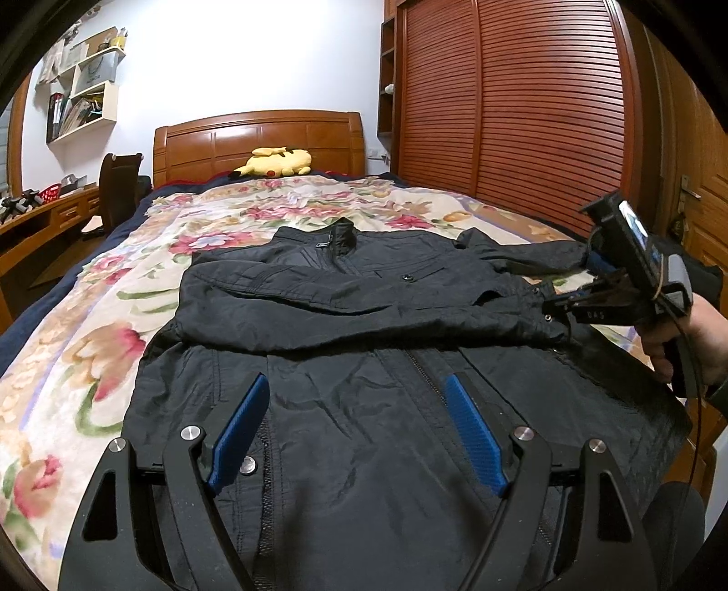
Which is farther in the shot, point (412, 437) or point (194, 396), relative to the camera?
point (194, 396)

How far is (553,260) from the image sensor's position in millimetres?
477

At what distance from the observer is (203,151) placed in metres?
1.32

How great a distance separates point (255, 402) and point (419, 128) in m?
1.59

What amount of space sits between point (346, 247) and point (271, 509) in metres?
0.44

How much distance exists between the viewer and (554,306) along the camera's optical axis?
262 mm

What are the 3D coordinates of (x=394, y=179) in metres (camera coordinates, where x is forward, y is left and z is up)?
(1.514, -0.209, 0.728)

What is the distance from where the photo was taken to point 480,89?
83.0 centimetres

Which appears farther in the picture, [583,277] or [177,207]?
[177,207]

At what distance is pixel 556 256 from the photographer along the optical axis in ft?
1.60

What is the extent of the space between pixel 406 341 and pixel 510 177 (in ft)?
3.09

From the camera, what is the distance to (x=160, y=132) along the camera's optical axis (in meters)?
1.17

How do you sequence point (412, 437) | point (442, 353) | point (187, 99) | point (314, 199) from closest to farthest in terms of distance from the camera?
point (412, 437)
point (442, 353)
point (314, 199)
point (187, 99)

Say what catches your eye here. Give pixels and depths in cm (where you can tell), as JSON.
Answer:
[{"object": "floral bedspread", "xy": [91, 346]}, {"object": "wooden headboard", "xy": [260, 141], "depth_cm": 143.4}, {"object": "large black jacket", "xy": [364, 291], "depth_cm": 35.7}, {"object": "yellow plush toy", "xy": [278, 162], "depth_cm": 137.4}]

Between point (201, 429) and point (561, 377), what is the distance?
273mm

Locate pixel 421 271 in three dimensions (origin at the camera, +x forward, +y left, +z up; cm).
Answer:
(43.3, -9.9, 5.3)

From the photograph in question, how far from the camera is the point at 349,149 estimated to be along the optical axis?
167.1 centimetres

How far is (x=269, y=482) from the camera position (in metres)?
0.14
